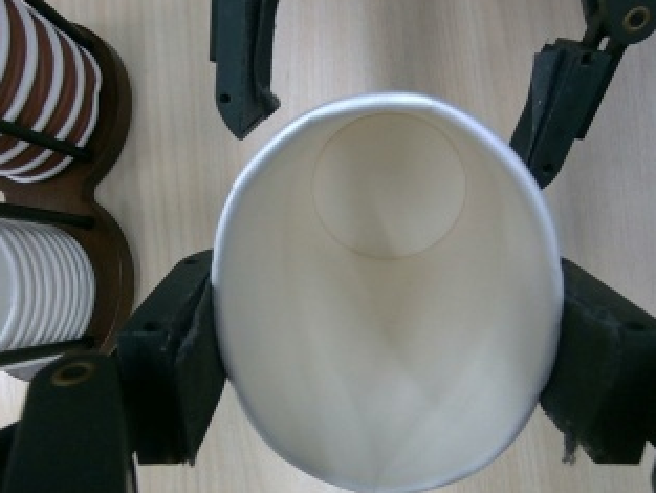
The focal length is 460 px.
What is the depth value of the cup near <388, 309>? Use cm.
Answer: 11.4 centimetres.
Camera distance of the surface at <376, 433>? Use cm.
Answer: 8.9 centimetres.
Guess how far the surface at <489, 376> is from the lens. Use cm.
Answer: 8.7 centimetres.
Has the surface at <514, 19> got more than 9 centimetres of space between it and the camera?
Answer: Yes.
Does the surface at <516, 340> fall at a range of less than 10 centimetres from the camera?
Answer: Yes.
